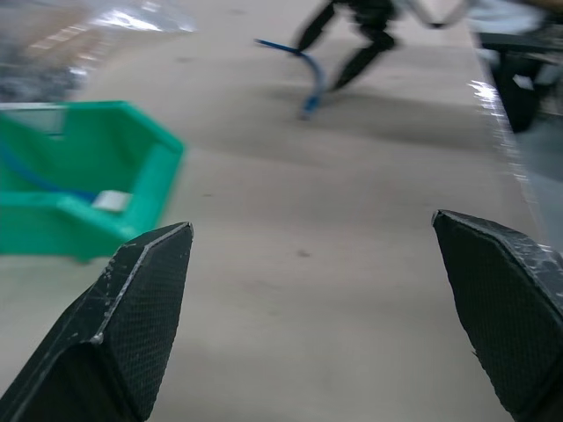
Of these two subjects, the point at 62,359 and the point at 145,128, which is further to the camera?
the point at 145,128

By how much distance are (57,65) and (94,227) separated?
0.32 meters

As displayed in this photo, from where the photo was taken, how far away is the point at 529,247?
0.224 feet

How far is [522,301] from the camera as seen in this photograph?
2.50 inches

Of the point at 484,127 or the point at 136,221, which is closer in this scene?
the point at 136,221

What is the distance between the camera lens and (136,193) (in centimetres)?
26.2

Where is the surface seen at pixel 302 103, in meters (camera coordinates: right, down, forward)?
(0.023, -0.120, 0.384)

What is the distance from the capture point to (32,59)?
0.43 m

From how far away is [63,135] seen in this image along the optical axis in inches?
11.82

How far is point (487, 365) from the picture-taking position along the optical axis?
0.246ft

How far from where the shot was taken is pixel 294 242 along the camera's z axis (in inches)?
10.35

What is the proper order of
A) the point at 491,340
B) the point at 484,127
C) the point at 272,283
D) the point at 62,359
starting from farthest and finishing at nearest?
the point at 484,127 → the point at 272,283 → the point at 491,340 → the point at 62,359

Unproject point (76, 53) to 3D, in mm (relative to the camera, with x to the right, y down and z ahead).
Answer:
(-278, -216, 464)

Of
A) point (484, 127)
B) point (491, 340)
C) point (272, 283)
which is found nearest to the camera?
point (491, 340)

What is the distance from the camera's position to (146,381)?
69 mm

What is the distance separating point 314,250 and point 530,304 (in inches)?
7.71

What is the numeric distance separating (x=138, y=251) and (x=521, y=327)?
76 millimetres

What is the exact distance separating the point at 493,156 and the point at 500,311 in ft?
0.98

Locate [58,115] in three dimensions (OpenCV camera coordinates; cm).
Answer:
(-19.0, -8.2, 29.2)

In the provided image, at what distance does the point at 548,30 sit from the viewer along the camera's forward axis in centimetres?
87.5

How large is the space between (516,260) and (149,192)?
25.7cm

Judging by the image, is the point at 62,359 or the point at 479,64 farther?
the point at 479,64

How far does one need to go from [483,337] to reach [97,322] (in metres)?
0.08
